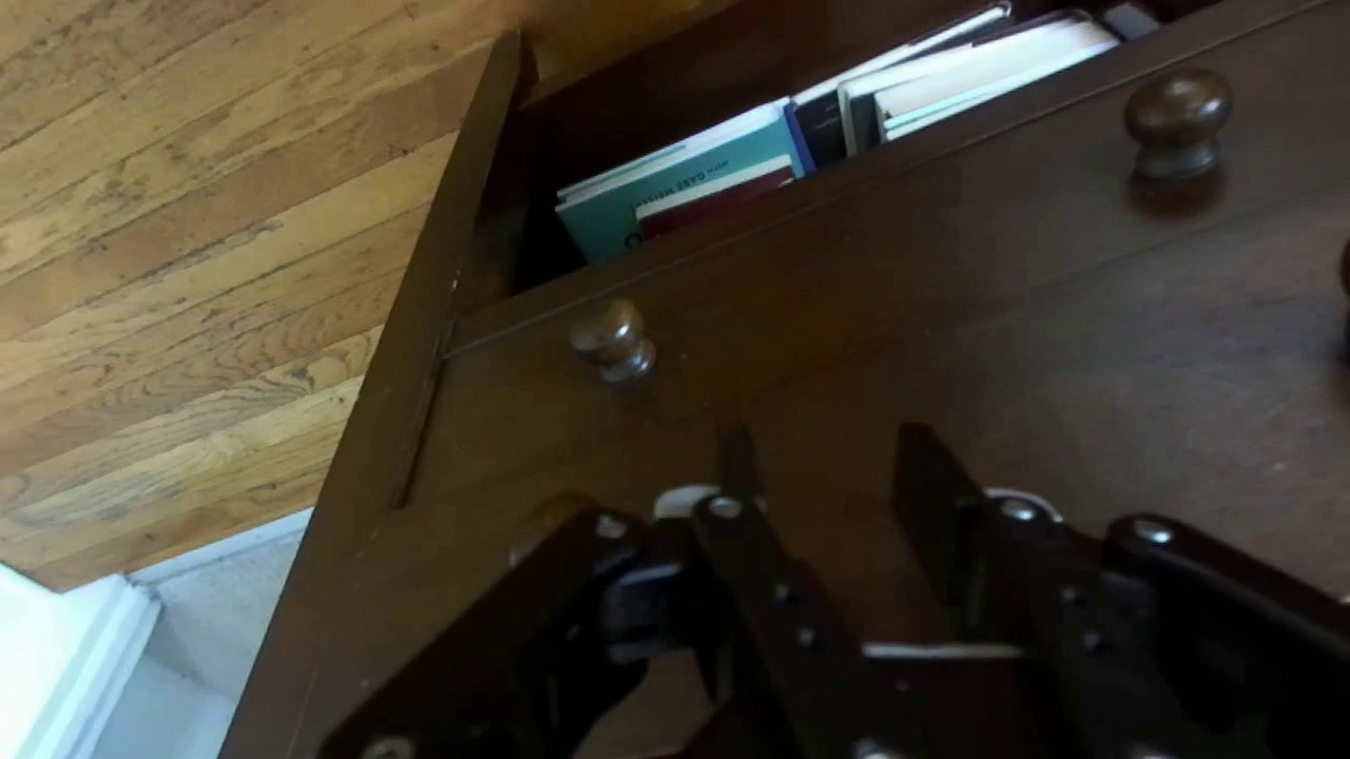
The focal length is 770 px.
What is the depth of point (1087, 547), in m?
0.12
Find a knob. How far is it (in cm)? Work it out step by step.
Location: (612, 338)
Opposite edges: (596, 315), (636, 377)
Size in the image = √((636 − 596)² + (377 − 315)²) = 74 px
Physical size ≈ 2.5 cm
Distance = focal length × physical size / size in the image = 770 × 2.5 / 74 = 26.0 cm
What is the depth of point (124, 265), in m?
0.83
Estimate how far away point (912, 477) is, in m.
0.15
